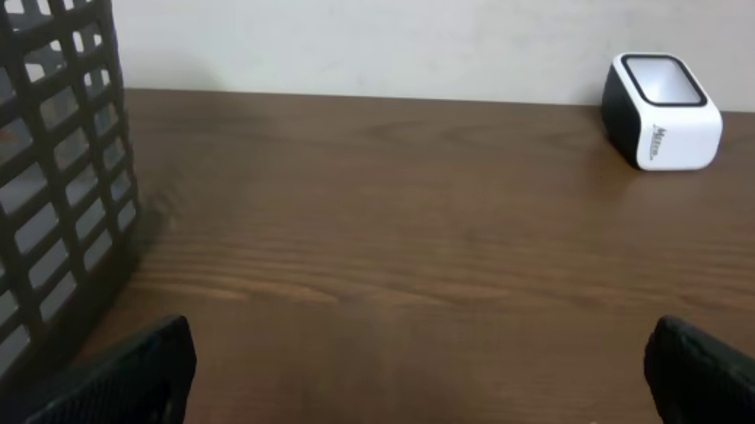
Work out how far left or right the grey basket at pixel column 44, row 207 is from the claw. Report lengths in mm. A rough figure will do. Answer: 185 mm to the left
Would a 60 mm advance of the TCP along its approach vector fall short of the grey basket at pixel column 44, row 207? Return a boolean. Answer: True
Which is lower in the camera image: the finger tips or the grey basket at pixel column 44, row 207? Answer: The finger tips
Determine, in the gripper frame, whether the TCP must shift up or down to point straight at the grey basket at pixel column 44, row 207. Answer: Down
